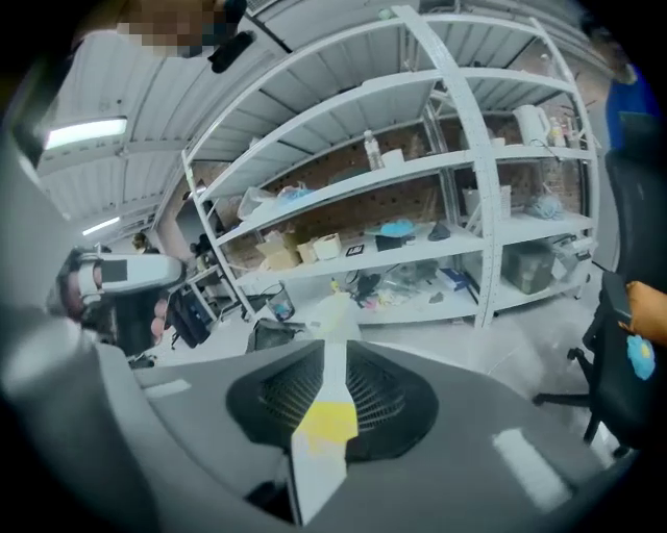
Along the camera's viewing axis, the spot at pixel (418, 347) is 808 mm out.
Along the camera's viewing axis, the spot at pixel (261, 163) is 943 mm out.
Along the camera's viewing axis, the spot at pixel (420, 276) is 1080 mm out.
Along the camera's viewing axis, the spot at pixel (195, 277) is 1883 mm out.
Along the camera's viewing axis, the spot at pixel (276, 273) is 1120 mm out.
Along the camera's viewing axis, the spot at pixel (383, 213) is 1256 mm out.
